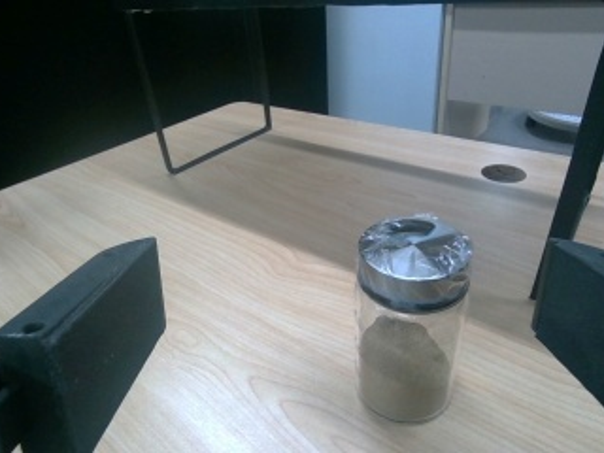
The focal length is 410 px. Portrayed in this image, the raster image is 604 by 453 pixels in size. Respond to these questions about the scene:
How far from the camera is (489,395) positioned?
0.264 m

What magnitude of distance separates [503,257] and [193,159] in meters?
0.478

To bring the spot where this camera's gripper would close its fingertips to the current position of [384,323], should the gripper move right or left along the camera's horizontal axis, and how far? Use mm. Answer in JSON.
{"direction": "right", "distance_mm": 31}

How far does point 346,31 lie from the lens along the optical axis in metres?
1.819

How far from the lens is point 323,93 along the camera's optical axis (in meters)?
1.975

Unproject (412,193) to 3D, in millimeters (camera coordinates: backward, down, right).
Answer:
(-513, -41, 139)

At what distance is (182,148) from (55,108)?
0.694 metres

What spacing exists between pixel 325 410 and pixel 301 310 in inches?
3.93

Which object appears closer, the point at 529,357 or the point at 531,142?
the point at 529,357

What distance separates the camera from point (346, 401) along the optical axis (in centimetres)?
27.3

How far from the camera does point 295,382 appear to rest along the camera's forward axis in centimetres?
29.1

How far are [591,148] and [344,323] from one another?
21.0cm

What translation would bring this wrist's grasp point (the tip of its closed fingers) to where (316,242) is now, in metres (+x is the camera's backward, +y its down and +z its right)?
(-0.330, 0.008, 0.004)

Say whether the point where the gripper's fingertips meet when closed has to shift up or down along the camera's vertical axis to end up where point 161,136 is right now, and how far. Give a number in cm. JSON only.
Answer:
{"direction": "up", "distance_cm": 13.6}

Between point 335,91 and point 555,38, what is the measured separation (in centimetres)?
95.5

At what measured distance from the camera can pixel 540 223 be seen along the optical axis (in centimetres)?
42.8

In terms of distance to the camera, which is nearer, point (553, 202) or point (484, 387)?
point (484, 387)

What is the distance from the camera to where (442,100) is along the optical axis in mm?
1730

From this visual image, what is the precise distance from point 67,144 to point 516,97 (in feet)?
5.129

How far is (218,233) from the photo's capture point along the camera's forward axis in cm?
47.6

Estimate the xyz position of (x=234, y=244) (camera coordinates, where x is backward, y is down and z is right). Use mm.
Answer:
(-454, 20, -73)

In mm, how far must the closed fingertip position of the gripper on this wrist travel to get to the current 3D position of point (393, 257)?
100

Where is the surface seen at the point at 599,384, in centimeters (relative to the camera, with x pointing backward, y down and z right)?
(-7.7, 3.0, 5.7)

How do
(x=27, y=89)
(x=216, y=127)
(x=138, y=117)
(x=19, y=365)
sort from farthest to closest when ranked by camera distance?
(x=138, y=117), (x=27, y=89), (x=216, y=127), (x=19, y=365)

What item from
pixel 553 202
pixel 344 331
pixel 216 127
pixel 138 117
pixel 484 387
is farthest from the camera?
pixel 138 117

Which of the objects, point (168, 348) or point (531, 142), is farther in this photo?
point (531, 142)

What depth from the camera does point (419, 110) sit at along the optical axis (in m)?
1.786
